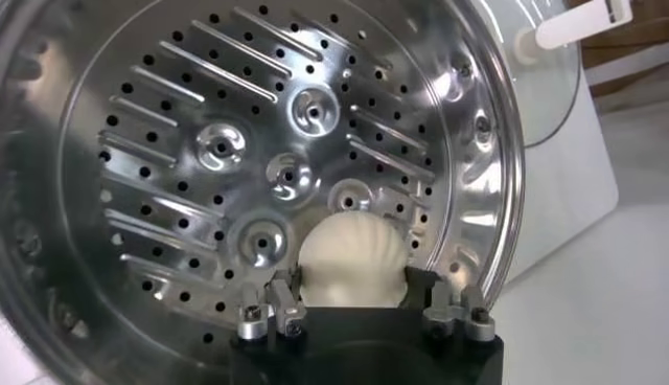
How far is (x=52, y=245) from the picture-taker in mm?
189

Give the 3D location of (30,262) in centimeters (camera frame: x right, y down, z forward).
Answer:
(-15.1, 3.2, 16.9)

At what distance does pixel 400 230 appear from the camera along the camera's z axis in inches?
11.62

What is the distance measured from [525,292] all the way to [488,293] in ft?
1.079

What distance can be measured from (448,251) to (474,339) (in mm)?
145

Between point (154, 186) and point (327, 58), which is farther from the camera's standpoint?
point (327, 58)

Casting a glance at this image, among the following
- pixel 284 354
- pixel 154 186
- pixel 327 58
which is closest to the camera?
pixel 284 354

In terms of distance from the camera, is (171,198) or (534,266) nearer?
(171,198)

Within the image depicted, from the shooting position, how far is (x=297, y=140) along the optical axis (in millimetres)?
260

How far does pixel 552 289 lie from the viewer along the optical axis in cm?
48.9

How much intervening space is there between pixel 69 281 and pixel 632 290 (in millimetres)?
564

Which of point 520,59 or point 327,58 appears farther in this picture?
point 520,59

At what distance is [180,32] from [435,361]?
0.245 metres

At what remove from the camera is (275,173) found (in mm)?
255

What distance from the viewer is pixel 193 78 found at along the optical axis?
0.234m

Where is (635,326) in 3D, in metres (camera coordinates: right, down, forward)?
(0.321, 0.141, 0.373)

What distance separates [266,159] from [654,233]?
576 mm

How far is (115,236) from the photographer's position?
0.728ft

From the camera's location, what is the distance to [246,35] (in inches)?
9.61

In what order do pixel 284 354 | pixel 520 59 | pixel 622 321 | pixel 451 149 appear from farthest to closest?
1. pixel 520 59
2. pixel 622 321
3. pixel 451 149
4. pixel 284 354

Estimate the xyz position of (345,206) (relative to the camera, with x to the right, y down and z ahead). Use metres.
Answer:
(0.006, 0.008, 0.275)

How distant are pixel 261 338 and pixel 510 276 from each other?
1.652ft

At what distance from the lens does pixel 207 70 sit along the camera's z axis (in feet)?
0.775
